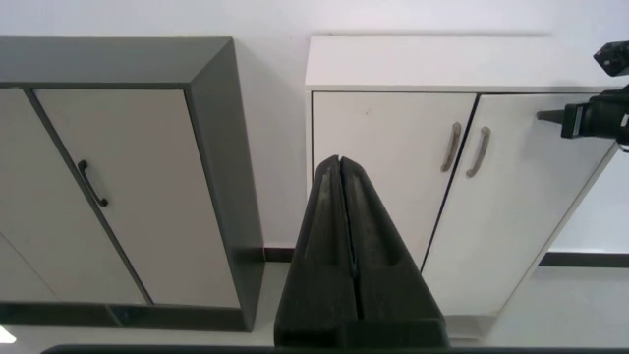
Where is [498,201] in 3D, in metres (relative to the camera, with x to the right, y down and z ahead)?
(0.344, 0.036, 0.599)

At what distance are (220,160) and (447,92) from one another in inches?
16.35

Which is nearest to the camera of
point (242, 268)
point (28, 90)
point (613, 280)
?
point (28, 90)

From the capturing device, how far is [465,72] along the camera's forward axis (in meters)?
0.51

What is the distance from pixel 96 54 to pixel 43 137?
6.94 inches

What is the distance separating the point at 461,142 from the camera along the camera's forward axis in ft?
1.74

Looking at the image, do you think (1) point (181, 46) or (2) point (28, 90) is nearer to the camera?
(2) point (28, 90)

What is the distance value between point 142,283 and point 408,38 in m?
0.84

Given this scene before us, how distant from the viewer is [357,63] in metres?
0.54

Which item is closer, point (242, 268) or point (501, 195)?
point (501, 195)

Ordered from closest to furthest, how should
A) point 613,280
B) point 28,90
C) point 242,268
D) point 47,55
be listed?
point 28,90 → point 47,55 → point 242,268 → point 613,280

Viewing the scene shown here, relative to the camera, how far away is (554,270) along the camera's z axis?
43.18 inches

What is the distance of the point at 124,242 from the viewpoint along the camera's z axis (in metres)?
0.71

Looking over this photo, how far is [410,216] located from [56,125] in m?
0.64

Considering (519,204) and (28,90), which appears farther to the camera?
(519,204)

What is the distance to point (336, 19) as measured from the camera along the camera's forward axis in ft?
2.20

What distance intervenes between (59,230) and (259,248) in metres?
0.52

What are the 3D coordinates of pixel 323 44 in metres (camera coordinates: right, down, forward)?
(0.022, -0.268, 0.638)

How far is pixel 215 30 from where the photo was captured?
690 mm

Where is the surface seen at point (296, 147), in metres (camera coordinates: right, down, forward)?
(-0.043, -0.092, 0.865)

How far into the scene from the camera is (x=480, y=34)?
68.9 cm

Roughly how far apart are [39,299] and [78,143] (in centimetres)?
61.4

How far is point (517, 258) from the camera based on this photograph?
2.296 feet
